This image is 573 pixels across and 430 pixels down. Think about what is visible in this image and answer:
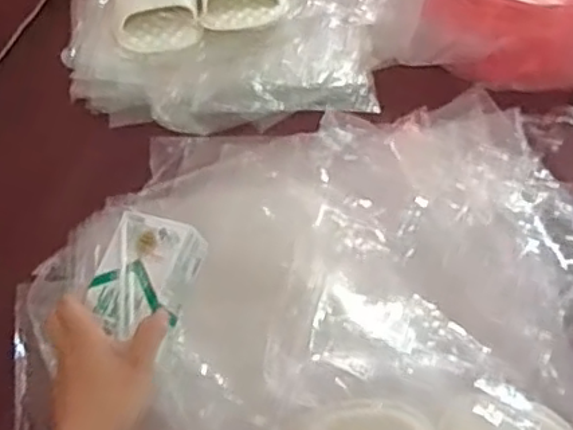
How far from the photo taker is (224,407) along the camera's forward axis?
580 mm

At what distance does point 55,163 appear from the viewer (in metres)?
0.779

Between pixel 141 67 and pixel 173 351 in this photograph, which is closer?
pixel 173 351

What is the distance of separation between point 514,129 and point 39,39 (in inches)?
22.01

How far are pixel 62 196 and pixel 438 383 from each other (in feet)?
1.381

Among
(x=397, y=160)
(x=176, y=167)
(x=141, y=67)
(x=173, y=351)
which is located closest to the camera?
(x=173, y=351)

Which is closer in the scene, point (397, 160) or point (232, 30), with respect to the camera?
point (397, 160)

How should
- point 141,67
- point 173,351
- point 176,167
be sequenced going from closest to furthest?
1. point 173,351
2. point 176,167
3. point 141,67

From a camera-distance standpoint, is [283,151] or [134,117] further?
[134,117]

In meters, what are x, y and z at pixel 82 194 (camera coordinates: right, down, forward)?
(-0.210, -0.022, 0.760)

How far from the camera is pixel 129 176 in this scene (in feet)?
2.519

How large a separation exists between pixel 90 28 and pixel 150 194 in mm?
307

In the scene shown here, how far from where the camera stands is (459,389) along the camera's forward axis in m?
0.539

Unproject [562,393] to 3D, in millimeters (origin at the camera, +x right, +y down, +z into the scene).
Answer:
(196, 125, 555)

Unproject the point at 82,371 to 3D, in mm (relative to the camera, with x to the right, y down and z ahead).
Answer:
(-139, 105, 511)

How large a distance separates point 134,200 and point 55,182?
0.452 ft

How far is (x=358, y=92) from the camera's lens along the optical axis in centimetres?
81.6

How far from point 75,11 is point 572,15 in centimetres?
58.2

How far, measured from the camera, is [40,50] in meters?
0.870

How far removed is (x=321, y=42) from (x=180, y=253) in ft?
1.253

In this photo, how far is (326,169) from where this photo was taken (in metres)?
0.670

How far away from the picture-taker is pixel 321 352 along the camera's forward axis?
1.753 feet

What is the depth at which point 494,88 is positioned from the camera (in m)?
0.824
